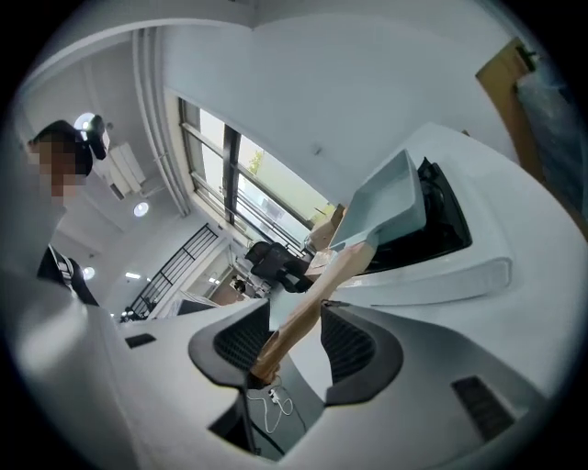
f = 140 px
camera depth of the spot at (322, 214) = 2.18 m
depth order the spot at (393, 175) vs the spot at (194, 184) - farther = the spot at (194, 184)
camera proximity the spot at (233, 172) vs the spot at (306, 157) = the spot at (306, 157)
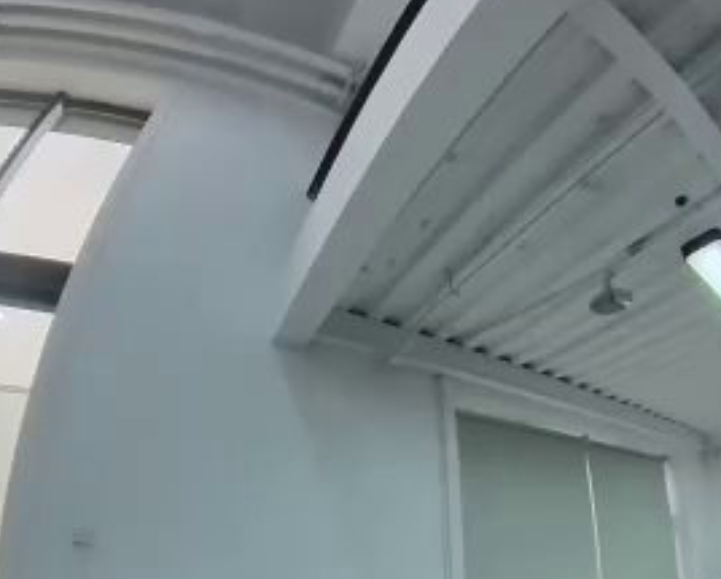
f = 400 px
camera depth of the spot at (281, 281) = 2.63 m
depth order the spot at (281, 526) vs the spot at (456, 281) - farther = the spot at (456, 281)
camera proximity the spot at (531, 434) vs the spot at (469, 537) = the spot at (469, 537)
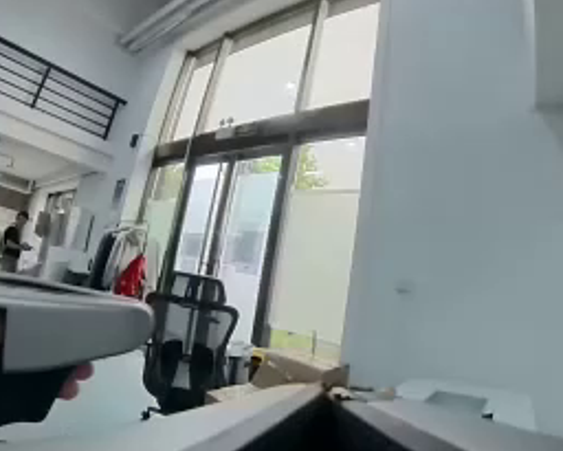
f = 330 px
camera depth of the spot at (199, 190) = 4.06 m
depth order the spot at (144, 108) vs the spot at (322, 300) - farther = the spot at (144, 108)
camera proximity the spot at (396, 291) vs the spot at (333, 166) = the spot at (396, 291)
